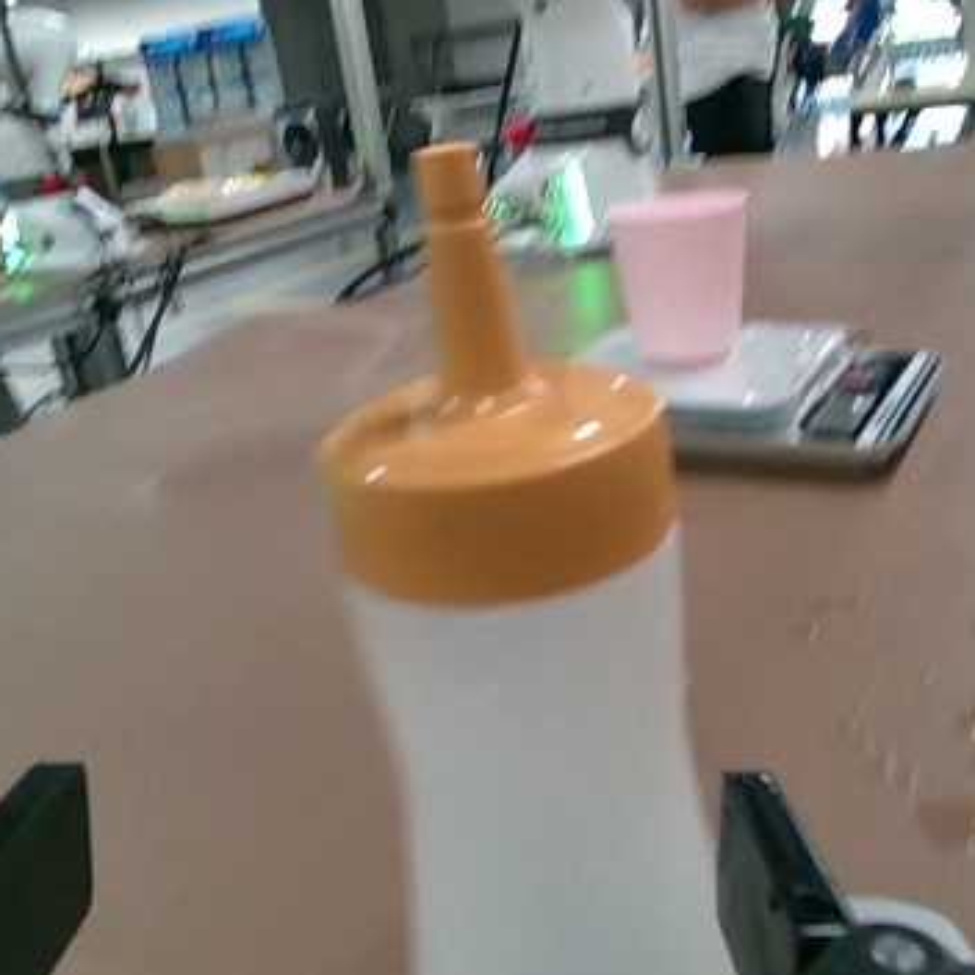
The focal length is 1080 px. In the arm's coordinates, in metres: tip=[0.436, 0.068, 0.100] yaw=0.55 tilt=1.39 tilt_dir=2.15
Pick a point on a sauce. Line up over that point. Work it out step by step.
Sauce: at (522, 702)
Spot straight below the gripper: (412, 791)
Offset right in the picture ≈ 0.018 m
Offset up in the picture ≈ -0.004 m
Picture right, in the arm's axes = (cos(yaw), sin(yaw)) = (cos(0.55), sin(0.55)) = (0.853, 0.523)
Picture up, in the arm's axes = (-sin(yaw), cos(yaw)) = (-0.523, 0.853)
Move = offset right * picture right + offset up * picture up = 0.018 * (0.853, 0.523) + (-0.004) * (-0.523, 0.853) = (0.017, 0.006) m
Target = tip + move = (0.436, 0.068) + (0.017, 0.006) = (0.453, 0.074) m
Distance to move = sqrt(0.017^2 + 0.006^2) = 0.018 m
Lined up to begin with (within 0.02 m)? 0.018 < 0.02, so yes
